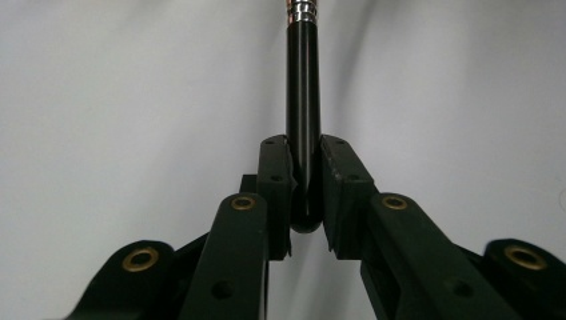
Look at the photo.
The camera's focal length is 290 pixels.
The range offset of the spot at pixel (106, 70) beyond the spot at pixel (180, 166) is three centimetres.
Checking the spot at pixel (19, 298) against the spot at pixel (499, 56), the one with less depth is the spot at pixel (19, 298).
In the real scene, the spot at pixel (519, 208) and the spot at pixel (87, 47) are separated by twenty-five centimetres, point to point.
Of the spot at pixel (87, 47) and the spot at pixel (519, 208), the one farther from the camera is the spot at pixel (87, 47).
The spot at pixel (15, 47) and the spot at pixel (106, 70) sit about seven centimetres from each other.
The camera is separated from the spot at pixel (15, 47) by eighteen centimetres.
